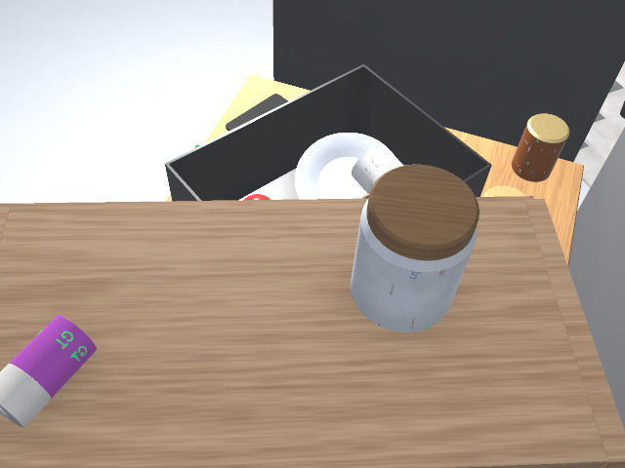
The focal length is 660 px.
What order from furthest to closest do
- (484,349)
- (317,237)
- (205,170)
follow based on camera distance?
(205,170), (317,237), (484,349)

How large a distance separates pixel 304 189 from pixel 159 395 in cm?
73.8

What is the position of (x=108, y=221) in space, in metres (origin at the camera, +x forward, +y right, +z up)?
(0.495, -0.153, 0.009)

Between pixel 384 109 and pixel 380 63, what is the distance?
318mm

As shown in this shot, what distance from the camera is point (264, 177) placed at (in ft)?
3.871

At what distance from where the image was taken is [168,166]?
99.1cm

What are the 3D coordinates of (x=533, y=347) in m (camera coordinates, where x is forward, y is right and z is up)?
(0.445, 0.149, -0.077)

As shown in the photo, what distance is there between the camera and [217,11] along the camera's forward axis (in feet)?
9.211

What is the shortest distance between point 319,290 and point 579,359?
0.180m

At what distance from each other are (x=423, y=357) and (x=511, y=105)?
3.577 feet

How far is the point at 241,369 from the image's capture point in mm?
427

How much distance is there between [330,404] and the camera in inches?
16.33

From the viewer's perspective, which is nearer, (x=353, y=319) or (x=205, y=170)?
(x=353, y=319)

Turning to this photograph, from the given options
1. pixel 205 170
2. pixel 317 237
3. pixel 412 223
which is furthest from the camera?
pixel 205 170

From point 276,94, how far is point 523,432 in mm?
1038

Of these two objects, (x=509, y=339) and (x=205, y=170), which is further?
(x=205, y=170)

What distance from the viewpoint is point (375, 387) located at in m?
0.423

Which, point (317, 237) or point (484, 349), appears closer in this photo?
point (484, 349)

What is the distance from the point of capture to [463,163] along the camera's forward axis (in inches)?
41.94

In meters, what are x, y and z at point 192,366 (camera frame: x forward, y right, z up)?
(0.427, -0.077, -0.085)

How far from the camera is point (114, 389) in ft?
1.362

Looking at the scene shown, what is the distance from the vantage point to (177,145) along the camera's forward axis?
231.7cm

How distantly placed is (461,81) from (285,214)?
3.306 feet
